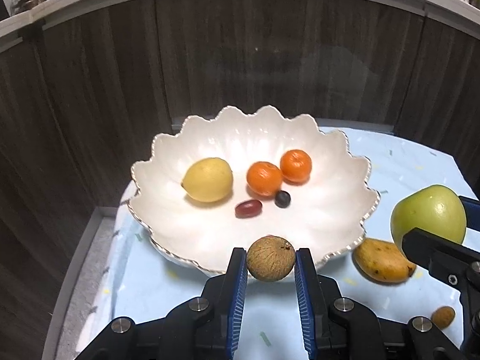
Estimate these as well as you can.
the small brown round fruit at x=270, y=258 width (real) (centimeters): 2.2
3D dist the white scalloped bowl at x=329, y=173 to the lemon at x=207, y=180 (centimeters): 16.5
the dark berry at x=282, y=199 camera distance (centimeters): 32.1
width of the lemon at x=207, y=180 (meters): 0.062
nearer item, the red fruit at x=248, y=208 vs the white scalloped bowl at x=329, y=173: red fruit
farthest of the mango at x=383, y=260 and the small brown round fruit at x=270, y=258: mango
